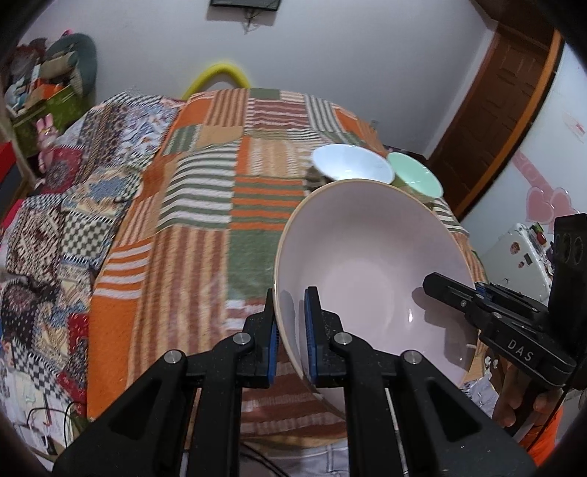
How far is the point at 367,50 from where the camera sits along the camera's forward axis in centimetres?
114.4

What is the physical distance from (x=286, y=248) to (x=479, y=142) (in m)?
2.303

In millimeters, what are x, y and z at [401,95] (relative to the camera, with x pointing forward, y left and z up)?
(1507, -934, 1230)

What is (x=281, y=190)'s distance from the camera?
370 mm

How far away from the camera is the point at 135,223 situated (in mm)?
329

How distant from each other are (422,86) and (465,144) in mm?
688

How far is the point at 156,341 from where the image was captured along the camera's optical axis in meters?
0.195

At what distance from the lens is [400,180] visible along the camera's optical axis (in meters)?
0.392

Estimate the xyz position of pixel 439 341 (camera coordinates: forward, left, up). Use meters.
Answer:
(0.130, -0.108, -0.076)

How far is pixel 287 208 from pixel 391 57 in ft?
5.755

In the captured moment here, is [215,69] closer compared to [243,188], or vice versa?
[243,188]

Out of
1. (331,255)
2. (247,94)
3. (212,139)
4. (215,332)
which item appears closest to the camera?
(331,255)

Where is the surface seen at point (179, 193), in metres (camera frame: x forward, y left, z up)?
(0.322, 0.179, 0.071)

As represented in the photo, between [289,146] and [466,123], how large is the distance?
2183mm

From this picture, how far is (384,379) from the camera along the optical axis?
0.209ft

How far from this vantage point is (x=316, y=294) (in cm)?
10.9

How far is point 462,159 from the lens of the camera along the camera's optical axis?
1.631 metres

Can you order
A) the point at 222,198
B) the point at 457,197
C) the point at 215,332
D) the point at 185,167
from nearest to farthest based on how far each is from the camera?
the point at 215,332 → the point at 222,198 → the point at 185,167 → the point at 457,197

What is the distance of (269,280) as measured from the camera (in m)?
0.274

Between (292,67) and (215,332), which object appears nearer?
(215,332)

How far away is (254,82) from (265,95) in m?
0.787

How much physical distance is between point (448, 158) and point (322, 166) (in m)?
2.191
